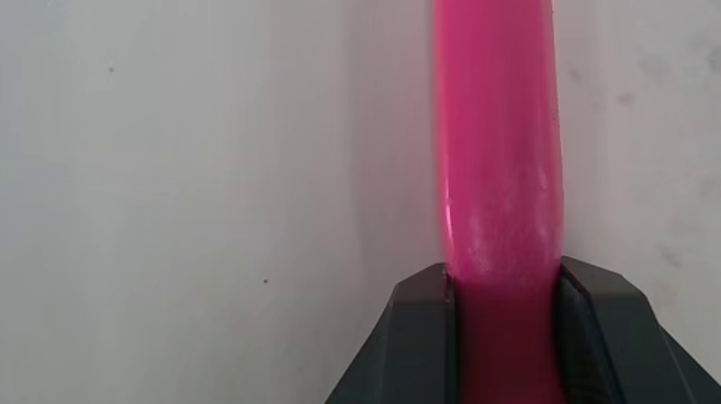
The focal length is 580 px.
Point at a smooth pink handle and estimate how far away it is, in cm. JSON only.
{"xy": [493, 22], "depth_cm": 9.3}
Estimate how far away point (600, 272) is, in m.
0.088
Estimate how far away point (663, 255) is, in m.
0.106
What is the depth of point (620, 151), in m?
0.110
